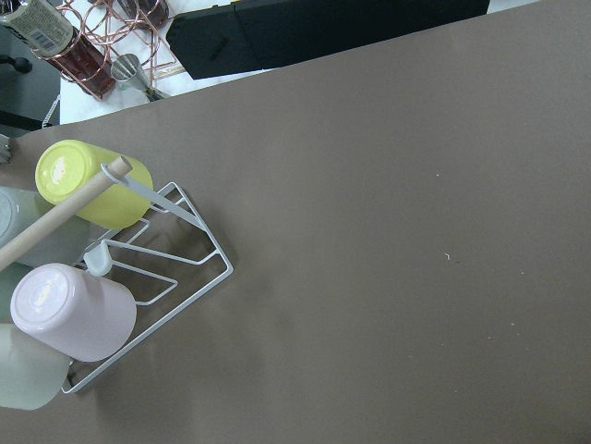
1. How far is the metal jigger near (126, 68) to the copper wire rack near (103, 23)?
19.0 centimeters
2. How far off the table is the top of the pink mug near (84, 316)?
16.4 centimeters
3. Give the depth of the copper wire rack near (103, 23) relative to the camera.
70.2 centimeters
